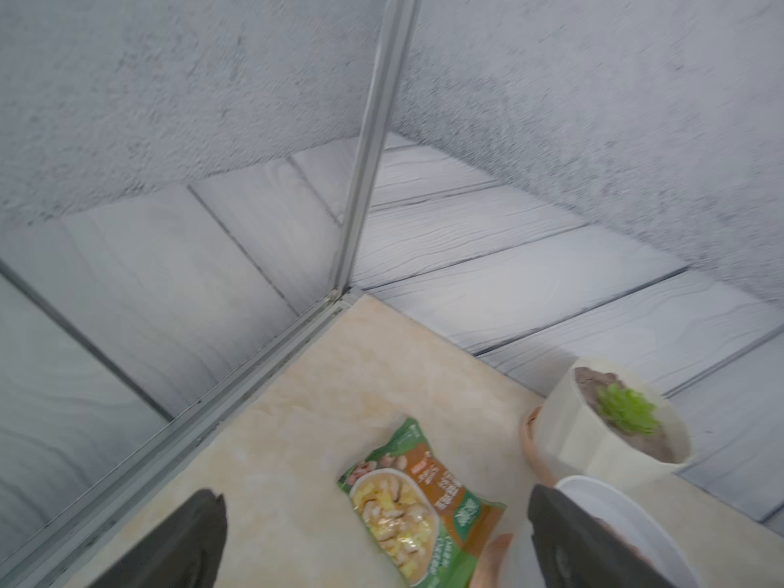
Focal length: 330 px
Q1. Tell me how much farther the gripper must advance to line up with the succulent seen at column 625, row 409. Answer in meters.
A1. 0.239 meters.

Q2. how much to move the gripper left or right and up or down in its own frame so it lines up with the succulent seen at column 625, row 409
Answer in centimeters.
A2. Right 30.9 centimeters, down 18.7 centimeters.

